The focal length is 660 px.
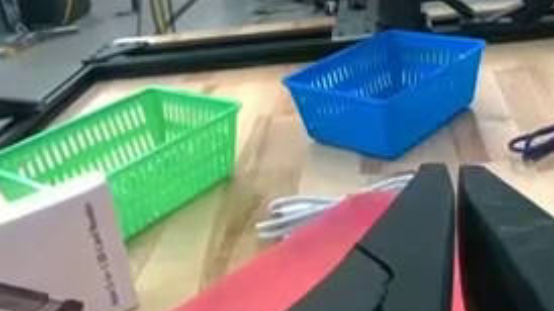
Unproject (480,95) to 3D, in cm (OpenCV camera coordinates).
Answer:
(18.9, -5.5, 58.8)

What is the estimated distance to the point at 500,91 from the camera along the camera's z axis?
588 mm

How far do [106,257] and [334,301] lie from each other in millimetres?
337

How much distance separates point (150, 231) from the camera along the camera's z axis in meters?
0.491

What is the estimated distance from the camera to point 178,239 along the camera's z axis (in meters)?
0.473

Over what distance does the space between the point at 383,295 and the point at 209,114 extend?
478 millimetres

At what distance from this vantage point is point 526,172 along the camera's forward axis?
0.465 metres

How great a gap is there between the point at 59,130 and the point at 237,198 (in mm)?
148

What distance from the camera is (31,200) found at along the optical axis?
36.5 cm

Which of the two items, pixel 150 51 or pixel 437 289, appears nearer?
pixel 437 289

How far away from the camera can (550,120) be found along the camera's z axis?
1.730ft

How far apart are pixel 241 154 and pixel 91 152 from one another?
0.380 ft

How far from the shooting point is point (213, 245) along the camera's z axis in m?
0.461

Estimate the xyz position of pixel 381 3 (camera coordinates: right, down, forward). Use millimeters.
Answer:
(115, -169, 707)

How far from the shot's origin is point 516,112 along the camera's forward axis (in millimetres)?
548

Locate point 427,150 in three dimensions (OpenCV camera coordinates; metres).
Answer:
(0.122, -0.004, 0.520)

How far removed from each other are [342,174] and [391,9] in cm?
26.8

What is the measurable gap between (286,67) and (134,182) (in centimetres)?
30.9

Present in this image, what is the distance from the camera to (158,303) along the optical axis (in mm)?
416
